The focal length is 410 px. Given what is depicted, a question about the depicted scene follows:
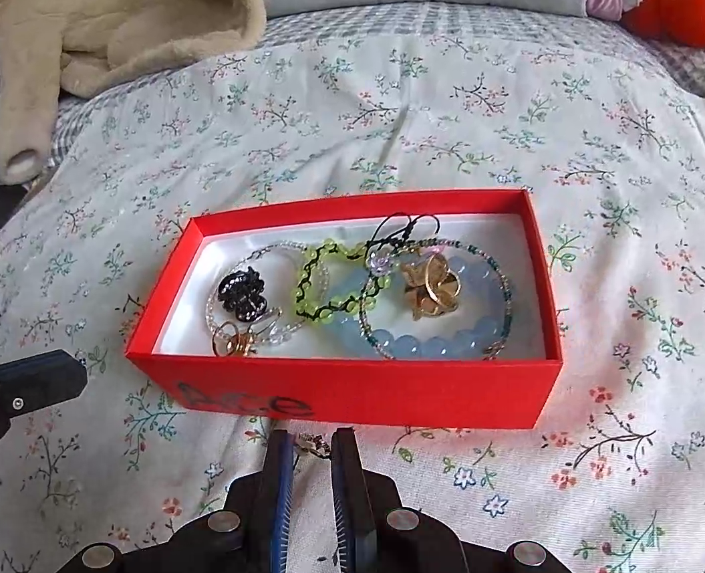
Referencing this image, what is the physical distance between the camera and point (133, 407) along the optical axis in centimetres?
20.9

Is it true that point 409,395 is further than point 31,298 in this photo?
No

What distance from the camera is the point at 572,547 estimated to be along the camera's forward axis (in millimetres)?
125

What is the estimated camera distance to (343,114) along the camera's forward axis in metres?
0.396

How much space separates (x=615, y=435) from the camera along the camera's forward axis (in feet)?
0.482

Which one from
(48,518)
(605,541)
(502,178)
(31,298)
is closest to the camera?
(605,541)

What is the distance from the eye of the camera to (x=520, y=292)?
6.16 inches

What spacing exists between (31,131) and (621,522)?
99.2cm

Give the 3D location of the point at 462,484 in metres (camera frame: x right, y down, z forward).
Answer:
(0.047, 0.079, 0.151)

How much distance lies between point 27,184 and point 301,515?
0.889 m

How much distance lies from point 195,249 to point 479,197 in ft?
0.498

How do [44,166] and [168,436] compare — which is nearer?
[168,436]

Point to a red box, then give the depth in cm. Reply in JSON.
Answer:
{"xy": [352, 395], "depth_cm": 15.5}

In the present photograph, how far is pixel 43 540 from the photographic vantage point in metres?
0.151

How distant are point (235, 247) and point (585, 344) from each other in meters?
0.192

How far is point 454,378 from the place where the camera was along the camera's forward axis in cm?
13.4

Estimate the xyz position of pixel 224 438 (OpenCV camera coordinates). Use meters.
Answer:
(-0.064, 0.076, 0.190)

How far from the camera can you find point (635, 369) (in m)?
0.164
